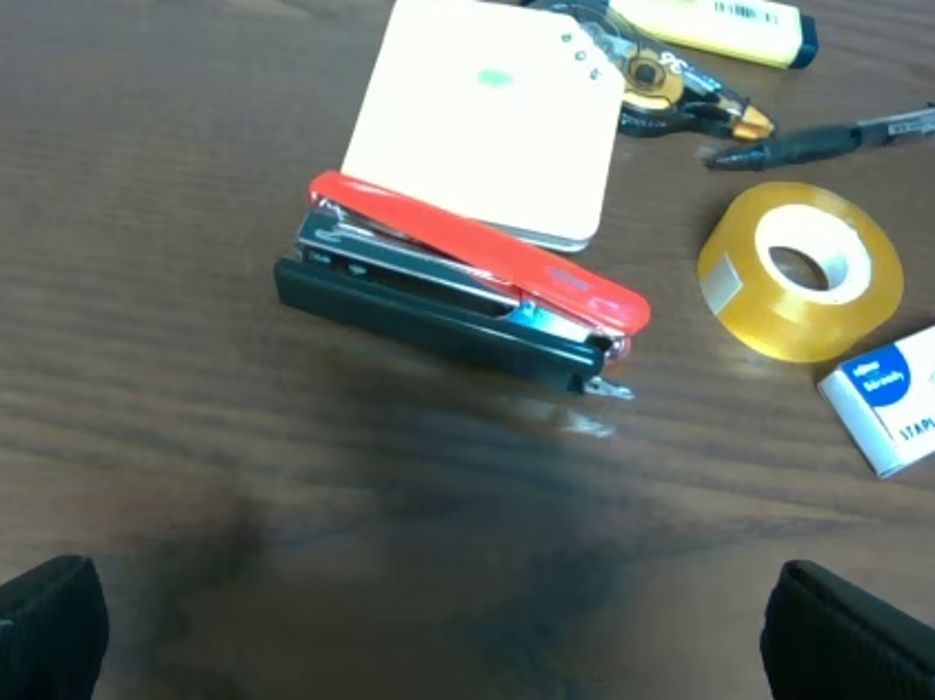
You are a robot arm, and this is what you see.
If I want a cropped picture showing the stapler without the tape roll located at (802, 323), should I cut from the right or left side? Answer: Right
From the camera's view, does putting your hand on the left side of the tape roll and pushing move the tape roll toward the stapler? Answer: No
